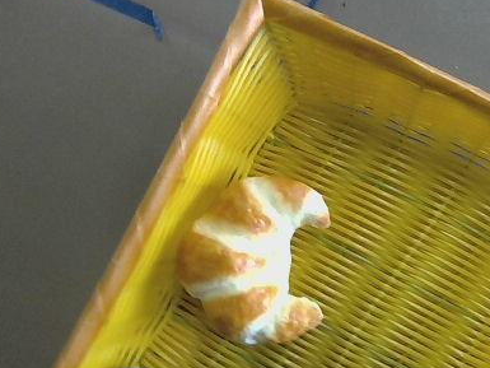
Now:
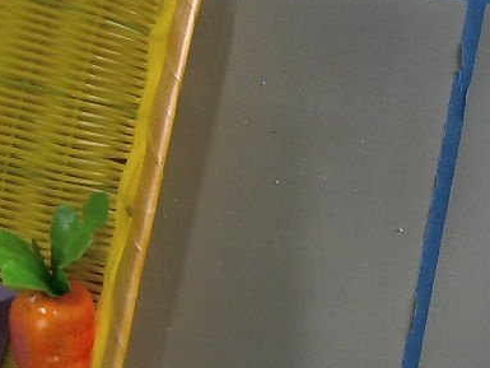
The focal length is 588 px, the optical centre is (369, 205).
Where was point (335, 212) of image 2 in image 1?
out of view
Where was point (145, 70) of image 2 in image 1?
out of view
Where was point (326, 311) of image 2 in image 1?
out of view
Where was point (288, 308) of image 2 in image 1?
out of view
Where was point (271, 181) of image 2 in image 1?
out of view
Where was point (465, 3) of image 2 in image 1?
out of view
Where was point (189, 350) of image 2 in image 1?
out of view
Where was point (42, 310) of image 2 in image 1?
out of view
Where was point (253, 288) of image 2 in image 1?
out of view
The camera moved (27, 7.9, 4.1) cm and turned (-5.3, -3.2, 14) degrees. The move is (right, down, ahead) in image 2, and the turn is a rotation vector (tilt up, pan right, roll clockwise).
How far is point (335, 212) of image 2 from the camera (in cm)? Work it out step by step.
In image 1: out of view, so can't triangulate
Depth ≈ 34.4 cm
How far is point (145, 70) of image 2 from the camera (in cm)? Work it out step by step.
In image 1: out of view, so can't triangulate
Depth ≈ 33.2 cm
